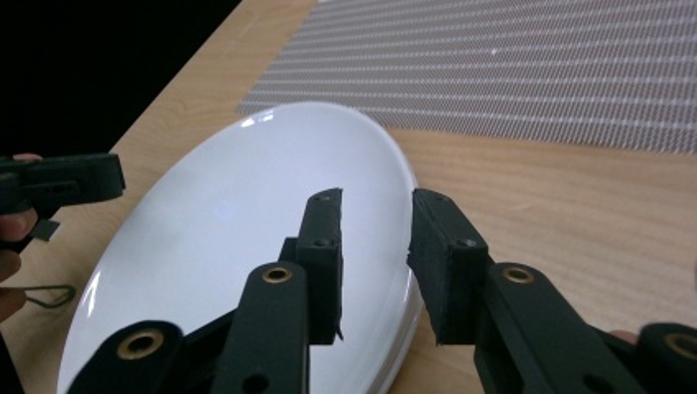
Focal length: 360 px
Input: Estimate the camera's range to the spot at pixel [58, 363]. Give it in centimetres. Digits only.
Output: 23.5
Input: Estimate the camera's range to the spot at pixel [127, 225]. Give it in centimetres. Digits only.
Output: 22.9
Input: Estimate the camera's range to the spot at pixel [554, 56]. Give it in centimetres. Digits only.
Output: 18.4
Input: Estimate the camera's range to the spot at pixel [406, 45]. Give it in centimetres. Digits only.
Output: 25.0
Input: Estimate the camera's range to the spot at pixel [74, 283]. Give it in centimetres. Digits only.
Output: 28.3
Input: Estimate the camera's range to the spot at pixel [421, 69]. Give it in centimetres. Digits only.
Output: 22.8
